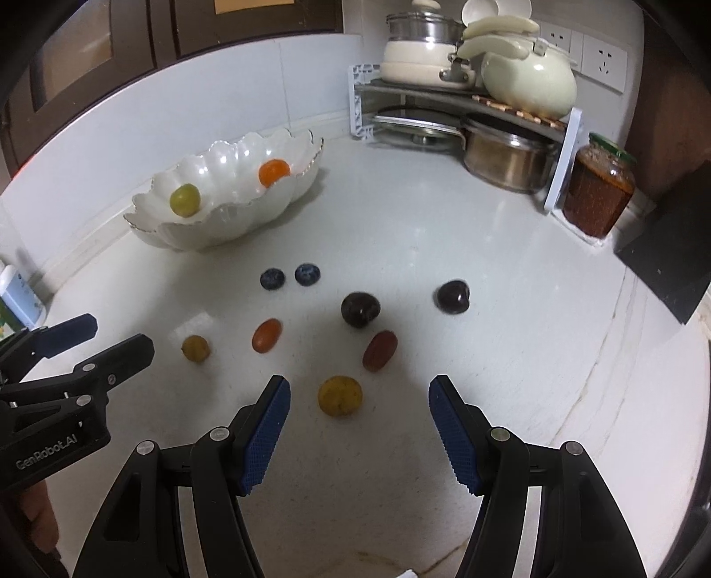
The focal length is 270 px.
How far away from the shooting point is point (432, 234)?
28.5 centimetres

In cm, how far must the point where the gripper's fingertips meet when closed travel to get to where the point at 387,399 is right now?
5.6

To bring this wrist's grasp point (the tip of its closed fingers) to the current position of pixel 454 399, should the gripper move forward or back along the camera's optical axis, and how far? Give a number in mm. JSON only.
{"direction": "back", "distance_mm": 37}

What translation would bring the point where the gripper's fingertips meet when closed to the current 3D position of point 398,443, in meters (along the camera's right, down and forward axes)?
(0.023, 0.051, 0.027)

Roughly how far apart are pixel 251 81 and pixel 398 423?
54.4cm

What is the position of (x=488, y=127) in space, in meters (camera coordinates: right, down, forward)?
(0.183, -0.252, 0.298)

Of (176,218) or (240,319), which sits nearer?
(240,319)

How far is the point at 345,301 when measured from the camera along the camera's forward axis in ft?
0.676

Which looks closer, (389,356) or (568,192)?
(389,356)

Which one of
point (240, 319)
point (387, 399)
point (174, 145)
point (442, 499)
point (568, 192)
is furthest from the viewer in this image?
point (174, 145)

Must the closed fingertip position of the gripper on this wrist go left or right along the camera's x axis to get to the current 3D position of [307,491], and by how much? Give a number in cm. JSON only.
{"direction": "left", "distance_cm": 3.3}

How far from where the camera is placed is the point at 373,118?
0.385m

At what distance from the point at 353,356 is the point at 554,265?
0.813 ft

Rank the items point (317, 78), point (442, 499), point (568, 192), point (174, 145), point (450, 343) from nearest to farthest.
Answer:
point (442, 499)
point (450, 343)
point (568, 192)
point (174, 145)
point (317, 78)

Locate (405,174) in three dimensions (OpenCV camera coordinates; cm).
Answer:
(7.1, -20.1, 38.3)

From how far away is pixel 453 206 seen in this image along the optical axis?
1.059 ft

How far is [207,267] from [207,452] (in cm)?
25.3

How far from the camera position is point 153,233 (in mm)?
217

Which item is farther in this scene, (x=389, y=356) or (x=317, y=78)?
(x=317, y=78)

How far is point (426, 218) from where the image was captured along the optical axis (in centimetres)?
30.4

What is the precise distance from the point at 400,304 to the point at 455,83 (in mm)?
383

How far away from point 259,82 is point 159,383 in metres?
0.492

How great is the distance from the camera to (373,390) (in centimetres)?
18.0

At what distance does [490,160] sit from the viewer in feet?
1.111

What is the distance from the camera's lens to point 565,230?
299 mm

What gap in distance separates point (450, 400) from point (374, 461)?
0.287 ft

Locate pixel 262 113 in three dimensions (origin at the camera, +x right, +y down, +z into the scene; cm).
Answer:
(-17.9, -35.6, 39.3)
